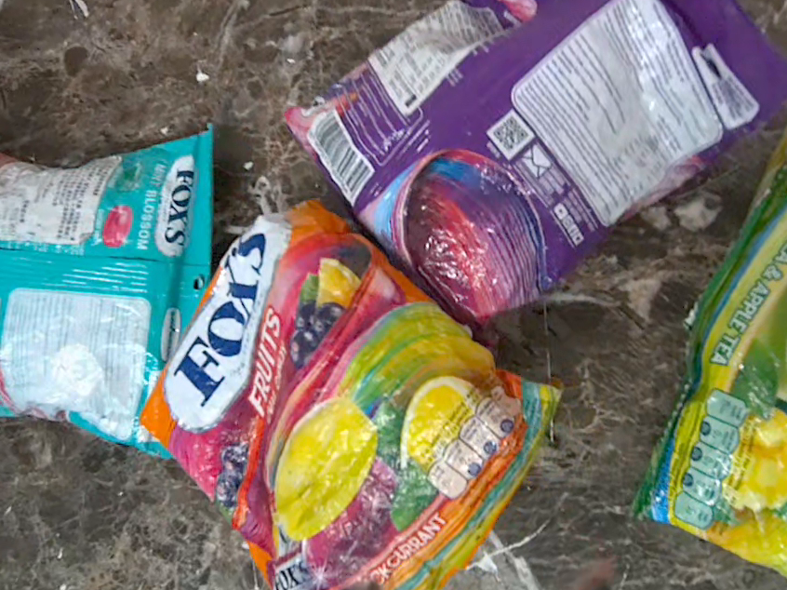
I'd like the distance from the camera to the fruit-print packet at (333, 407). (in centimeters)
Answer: 20 cm
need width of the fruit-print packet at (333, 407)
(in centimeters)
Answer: 14 cm
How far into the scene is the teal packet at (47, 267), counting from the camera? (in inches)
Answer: 10 in
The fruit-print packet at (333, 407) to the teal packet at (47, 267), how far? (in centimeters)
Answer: 16 cm
